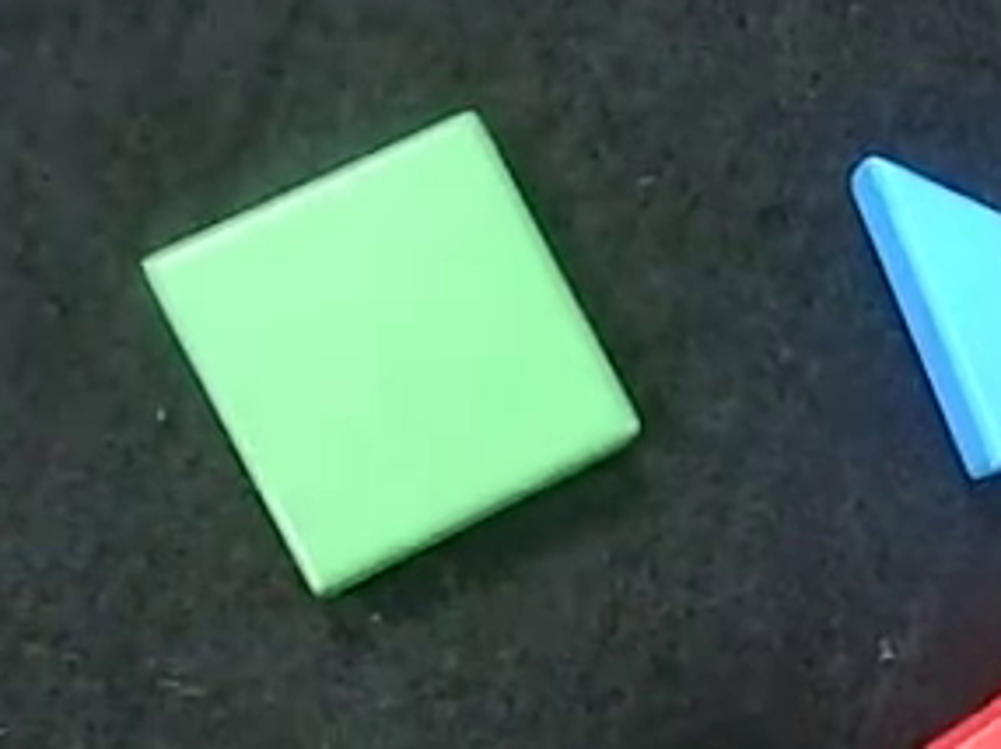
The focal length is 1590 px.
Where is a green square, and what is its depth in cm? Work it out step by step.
Position in the image: (386, 337)
Endpoints: (310, 184), (478, 519)
Size in pixels = sqrt((478 - 310)^2 + (519 - 184)^2) = 375 px
Physical size ≈ 3.5 cm
Depth = focal length * physical size / size in pixels = 1590 * 3.5 / 375 = 14.8 cm
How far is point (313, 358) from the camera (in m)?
0.149
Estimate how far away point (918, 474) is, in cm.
16.6
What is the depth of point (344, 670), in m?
0.156
